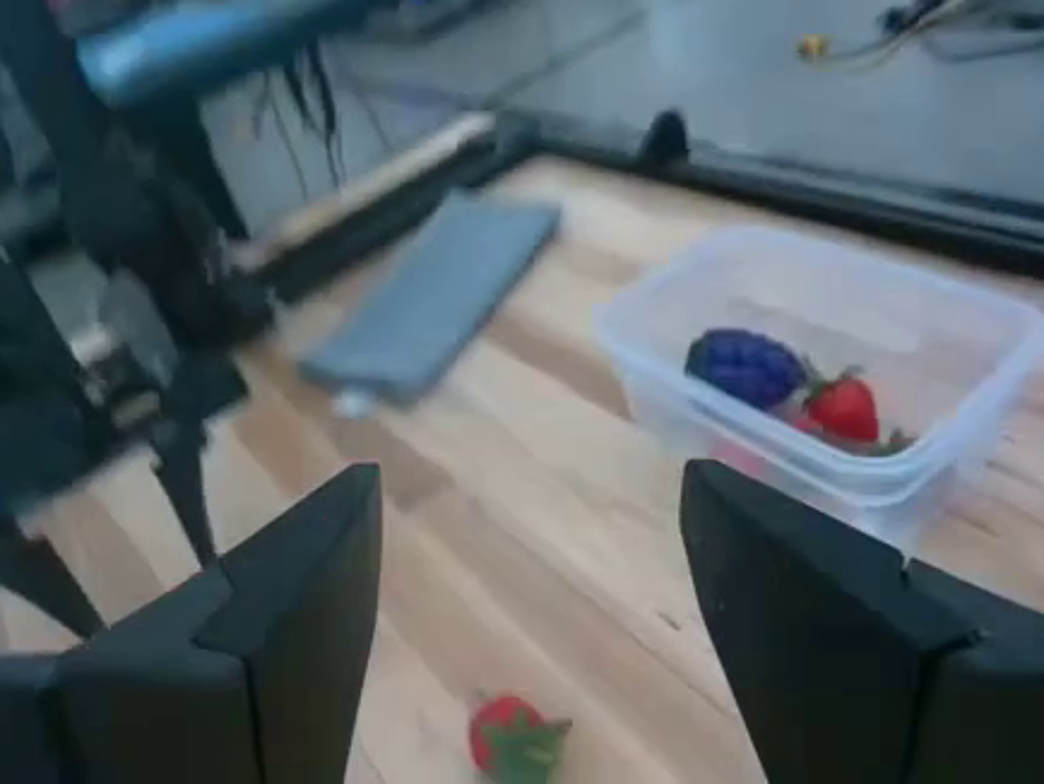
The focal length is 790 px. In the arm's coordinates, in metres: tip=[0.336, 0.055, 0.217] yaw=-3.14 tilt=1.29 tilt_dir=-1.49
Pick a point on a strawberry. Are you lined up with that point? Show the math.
Strawberry: pixel (513, 739)
Spot straight below the gripper: below the image
Offset right in the image ≈ -0.048 m
Offset up in the image ≈ 0.075 m
Image right, in the arm's axes = (cos(yaw), sin(yaw)) = (cos(-3.14), sin(-3.14)) = (-1.000, -0.002)
Image up, in the arm's axes = (-sin(yaw), cos(yaw)) = (0.002, -1.000)
Move = offset right · image right + offset up · image up = -0.048 · (-1.000, -0.002) + 0.075 · (0.002, -1.000) = (0.048, -0.075) m
Target = tip + move = (0.336, 0.055) + (0.048, -0.075) = (0.384, -0.020) m
Length of the move = √(0.048² + (-0.075)²) = 0.089 m
Lined up (within 0.02 m)? 0.089 ≥ 0.02, so no
